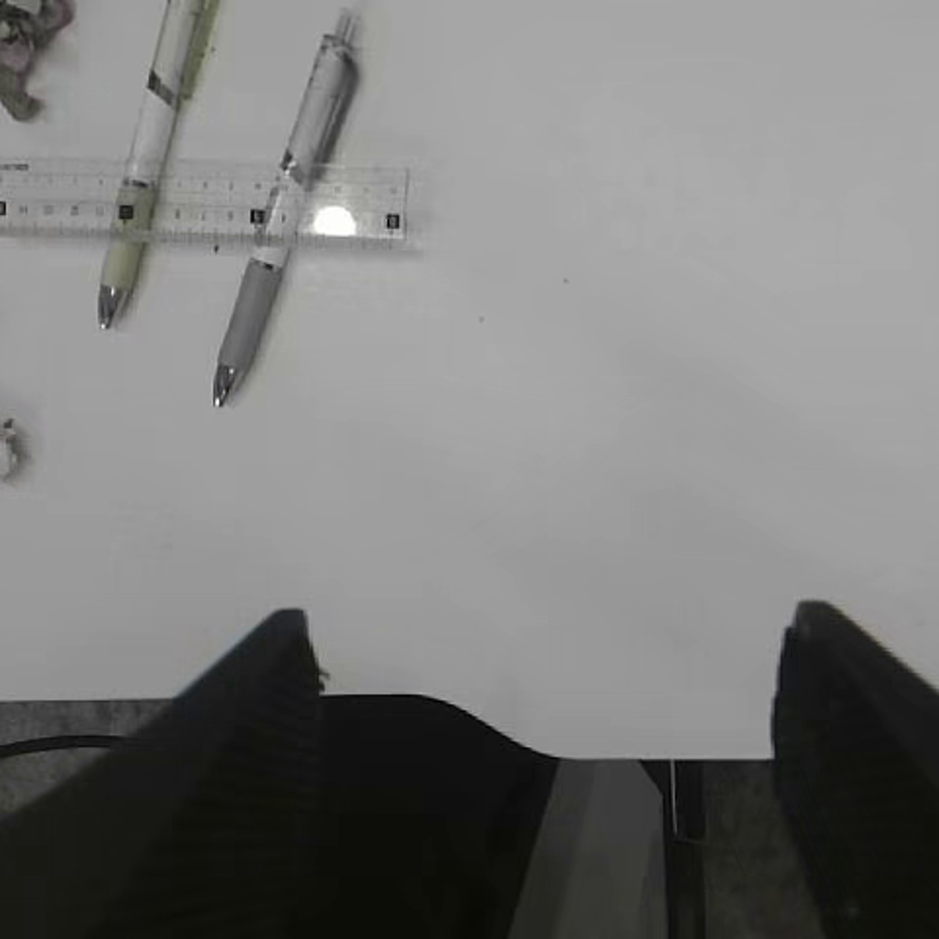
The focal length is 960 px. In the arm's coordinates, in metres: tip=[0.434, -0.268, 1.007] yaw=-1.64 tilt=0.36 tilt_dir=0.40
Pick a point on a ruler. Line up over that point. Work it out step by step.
Ruler: pixel (53, 196)
Where the gripper would land: (634, 436)
Offset right in the picture ≈ -0.215 m
Offset up in the picture ≈ 0.085 m
Picture right, in the arm's axes = (cos(yaw), sin(yaw)) = (cos(-1.64), sin(-1.64)) = (-0.069, -0.998)
Picture up, in the arm's axes = (-sin(yaw), cos(yaw)) = (0.998, -0.069)
Move = offset right × picture right + offset up × picture up = -0.215 × (-0.069, -0.998) + 0.085 × (0.998, -0.069) = (0.100, 0.209) m
Goal = tip + move = (0.434, -0.268) + (0.100, 0.209) = (0.534, -0.059) m
Distance to move = √(0.100² + 0.209²) = 0.232 m
Lined up before the move (within 0.02 m)? 0.232 ≥ 0.02, so no
